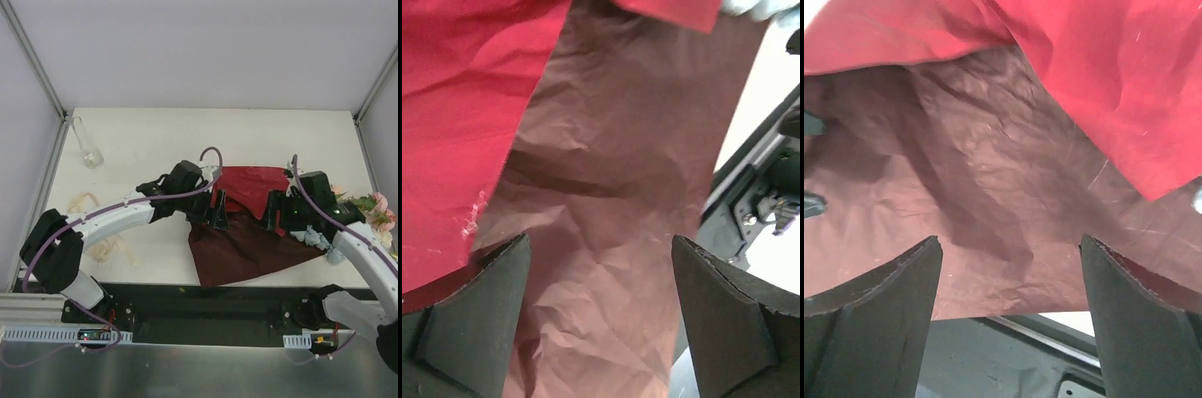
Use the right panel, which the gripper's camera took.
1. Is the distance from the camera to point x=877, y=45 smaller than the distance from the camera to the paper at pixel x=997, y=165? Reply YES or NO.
YES
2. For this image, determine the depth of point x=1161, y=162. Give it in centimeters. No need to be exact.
19
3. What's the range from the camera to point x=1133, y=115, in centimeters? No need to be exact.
19
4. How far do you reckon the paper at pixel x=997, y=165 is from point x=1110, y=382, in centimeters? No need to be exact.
20
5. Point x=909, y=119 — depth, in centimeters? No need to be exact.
29
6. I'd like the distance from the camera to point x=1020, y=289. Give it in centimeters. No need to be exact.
29
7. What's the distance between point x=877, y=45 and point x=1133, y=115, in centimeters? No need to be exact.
17
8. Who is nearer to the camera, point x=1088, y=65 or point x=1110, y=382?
point x=1110, y=382
